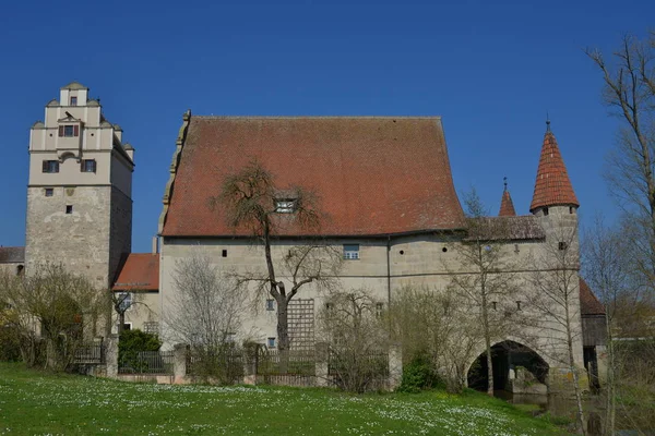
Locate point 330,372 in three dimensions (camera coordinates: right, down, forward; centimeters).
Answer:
(10, 539, 2517)

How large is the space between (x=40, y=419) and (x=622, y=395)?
55.0ft

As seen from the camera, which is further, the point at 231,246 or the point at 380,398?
the point at 231,246

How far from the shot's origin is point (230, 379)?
82.8ft

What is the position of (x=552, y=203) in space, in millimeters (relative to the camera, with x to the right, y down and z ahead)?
(10336, -676, 33062)

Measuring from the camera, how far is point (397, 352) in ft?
82.5

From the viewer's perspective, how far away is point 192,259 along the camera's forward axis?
3341cm

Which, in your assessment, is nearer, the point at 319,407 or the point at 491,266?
the point at 319,407

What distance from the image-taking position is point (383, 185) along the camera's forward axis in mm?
35688

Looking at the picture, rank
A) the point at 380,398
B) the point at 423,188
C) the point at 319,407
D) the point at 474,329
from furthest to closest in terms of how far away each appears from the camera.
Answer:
the point at 423,188 > the point at 474,329 > the point at 380,398 > the point at 319,407

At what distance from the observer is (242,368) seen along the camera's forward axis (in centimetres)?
2562

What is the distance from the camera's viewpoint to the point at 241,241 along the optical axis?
3381 centimetres

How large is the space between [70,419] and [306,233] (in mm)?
19324

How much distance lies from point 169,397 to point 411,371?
9.14 metres

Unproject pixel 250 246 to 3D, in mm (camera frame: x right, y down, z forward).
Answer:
(-3606, 1355, 33781)

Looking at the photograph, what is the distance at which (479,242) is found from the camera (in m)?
31.0

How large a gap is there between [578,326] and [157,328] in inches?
772

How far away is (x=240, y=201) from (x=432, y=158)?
12.4m

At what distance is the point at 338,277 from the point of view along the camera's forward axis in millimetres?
33781

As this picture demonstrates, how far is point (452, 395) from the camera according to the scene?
2544cm

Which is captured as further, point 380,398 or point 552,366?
point 552,366

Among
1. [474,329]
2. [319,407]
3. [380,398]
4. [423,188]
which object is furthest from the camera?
[423,188]

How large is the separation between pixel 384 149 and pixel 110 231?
595 inches
